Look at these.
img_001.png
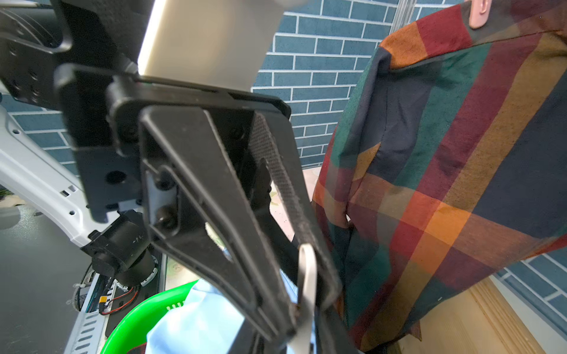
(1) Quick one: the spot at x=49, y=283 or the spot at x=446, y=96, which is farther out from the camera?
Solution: spot at x=49, y=283
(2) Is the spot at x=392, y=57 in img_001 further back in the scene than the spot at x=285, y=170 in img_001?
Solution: Yes
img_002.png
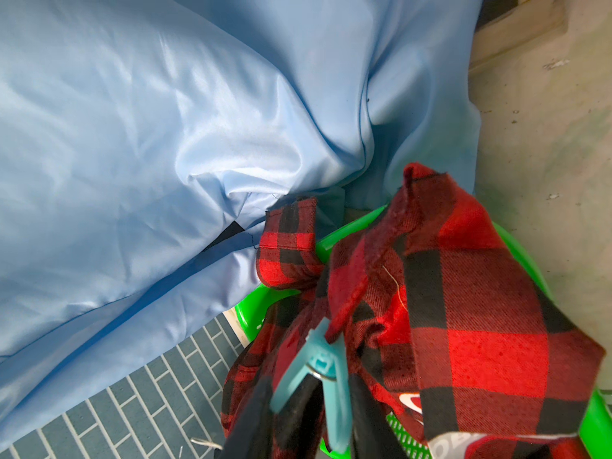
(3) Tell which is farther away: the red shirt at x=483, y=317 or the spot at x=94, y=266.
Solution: spot at x=94, y=266
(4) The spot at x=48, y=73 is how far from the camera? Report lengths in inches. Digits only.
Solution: 6.2
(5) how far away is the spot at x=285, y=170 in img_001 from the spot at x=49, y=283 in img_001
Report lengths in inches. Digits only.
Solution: 22.7
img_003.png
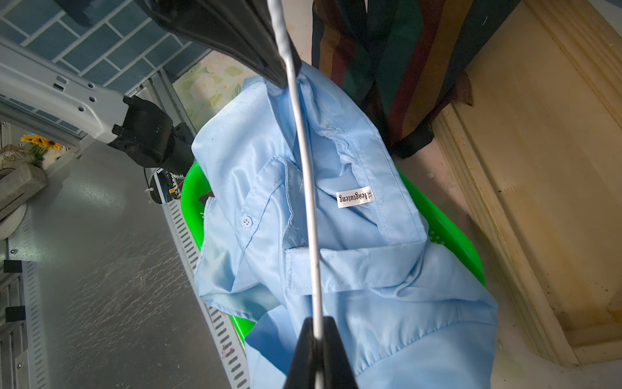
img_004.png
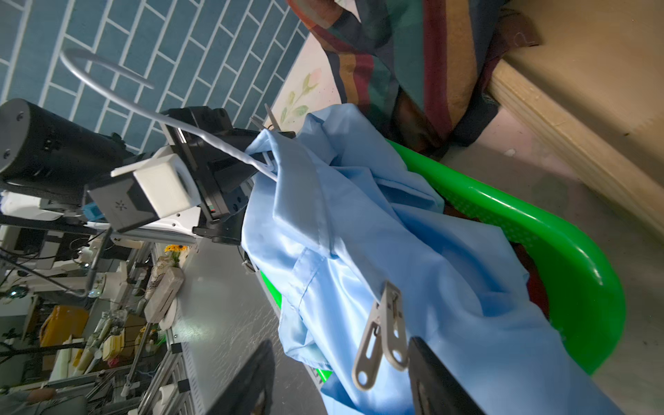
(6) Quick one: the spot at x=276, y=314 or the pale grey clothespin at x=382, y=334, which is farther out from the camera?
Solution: spot at x=276, y=314
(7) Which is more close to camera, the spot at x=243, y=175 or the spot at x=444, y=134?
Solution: spot at x=243, y=175
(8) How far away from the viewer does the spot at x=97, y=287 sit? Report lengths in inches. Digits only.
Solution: 38.4
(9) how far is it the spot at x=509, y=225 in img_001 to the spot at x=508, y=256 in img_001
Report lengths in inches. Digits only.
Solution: 1.4
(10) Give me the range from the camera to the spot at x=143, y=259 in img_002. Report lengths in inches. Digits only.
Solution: 8.8
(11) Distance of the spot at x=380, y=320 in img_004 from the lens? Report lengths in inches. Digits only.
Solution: 4.8
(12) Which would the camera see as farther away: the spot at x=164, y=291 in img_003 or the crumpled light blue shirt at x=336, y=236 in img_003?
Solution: spot at x=164, y=291 in img_003
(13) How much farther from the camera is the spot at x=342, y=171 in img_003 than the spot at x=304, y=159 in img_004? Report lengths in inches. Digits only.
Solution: 2.5
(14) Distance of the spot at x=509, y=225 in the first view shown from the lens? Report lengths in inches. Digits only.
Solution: 9.3
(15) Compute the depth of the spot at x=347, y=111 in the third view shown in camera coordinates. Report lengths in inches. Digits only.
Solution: 7.9
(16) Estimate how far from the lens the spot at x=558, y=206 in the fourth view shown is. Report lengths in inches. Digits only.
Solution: 10.0
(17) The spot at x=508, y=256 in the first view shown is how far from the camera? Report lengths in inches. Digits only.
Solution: 9.3
